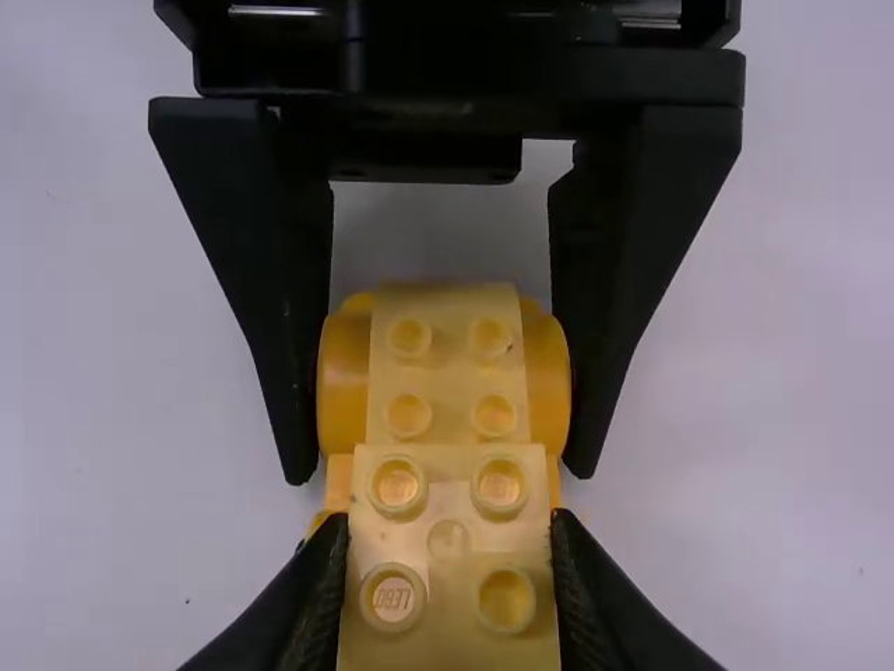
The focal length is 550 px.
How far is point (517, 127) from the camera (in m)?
0.10
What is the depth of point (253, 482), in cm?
13.3
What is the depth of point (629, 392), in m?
0.15
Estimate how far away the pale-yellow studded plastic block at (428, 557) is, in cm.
8.8
